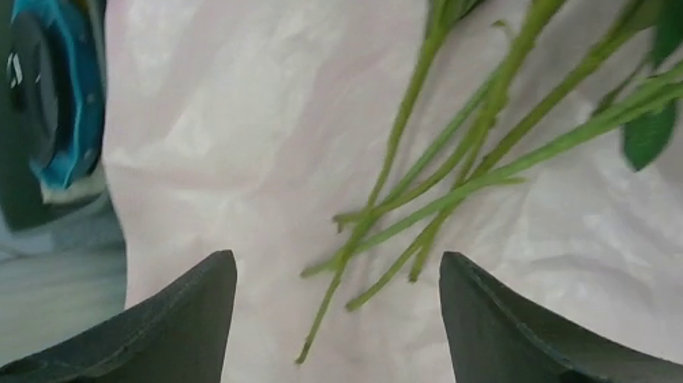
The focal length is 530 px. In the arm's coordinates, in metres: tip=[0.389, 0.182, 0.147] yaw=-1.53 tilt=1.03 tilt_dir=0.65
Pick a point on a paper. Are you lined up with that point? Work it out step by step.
Paper: pixel (266, 11)
Spot straight below the gripper: (535, 216)
Error right in the picture ≈ -0.165 m
Error up in the picture ≈ 0.117 m
Picture right, in the arm's axes = (cos(yaw), sin(yaw)) = (cos(-1.53), sin(-1.53)) = (0.041, -0.999)
Picture up, in the arm's axes = (-sin(yaw), cos(yaw)) = (0.999, 0.041)
Move = error right · picture right + error up · picture up = -0.165 · (0.041, -0.999) + 0.117 · (0.999, 0.041) = (0.110, 0.170) m
Goal = tip + move = (0.389, 0.182) + (0.110, 0.170) = (0.499, 0.352) m
Distance to move = √(0.110² + 0.170²) = 0.202 m
Lined up (within 0.02 m)? 0.202 ≥ 0.02, so no
